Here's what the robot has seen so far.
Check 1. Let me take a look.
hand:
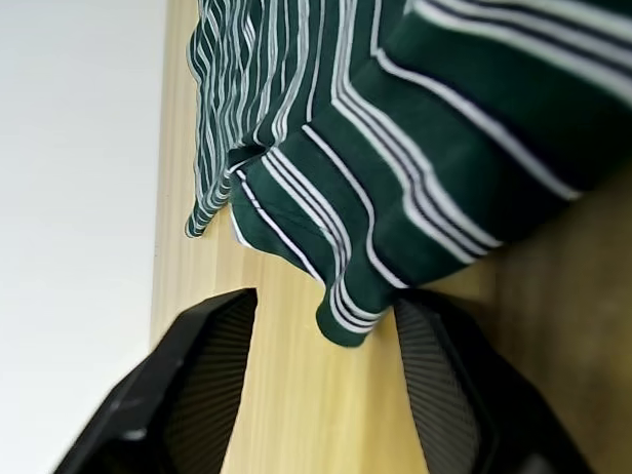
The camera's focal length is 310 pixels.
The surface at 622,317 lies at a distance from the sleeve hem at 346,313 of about 6.8 centimeters.
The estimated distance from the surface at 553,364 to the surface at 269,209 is 10.9 centimeters.
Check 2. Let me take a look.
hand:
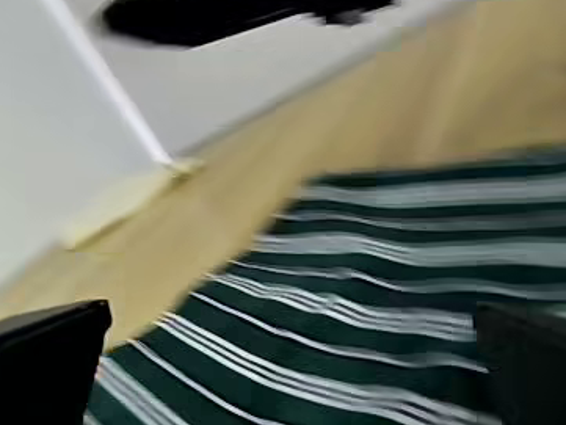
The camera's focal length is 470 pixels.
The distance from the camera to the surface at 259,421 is 18.3 centimeters.
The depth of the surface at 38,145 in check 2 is 74.4 centimeters.
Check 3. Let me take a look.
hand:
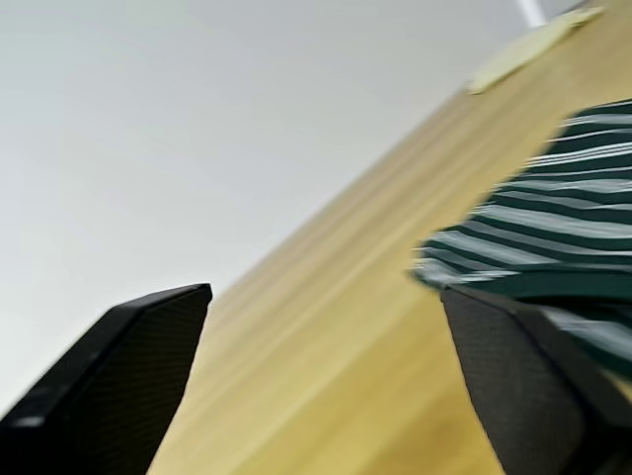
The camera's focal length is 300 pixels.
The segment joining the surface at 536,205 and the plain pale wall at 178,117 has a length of 56.1 centimeters.
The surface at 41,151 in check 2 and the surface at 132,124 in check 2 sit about 18.7 centimeters from each other.
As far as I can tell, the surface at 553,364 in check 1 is 7.2 centimeters from the camera.
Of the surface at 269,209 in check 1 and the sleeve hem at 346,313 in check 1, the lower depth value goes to the sleeve hem at 346,313 in check 1.
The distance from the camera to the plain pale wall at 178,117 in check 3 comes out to 53.8 centimeters.
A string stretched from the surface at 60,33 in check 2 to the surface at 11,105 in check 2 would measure 17.6 centimeters.
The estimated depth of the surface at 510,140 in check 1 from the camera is 6.6 centimeters.
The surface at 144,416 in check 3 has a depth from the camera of 6.4 centimeters.
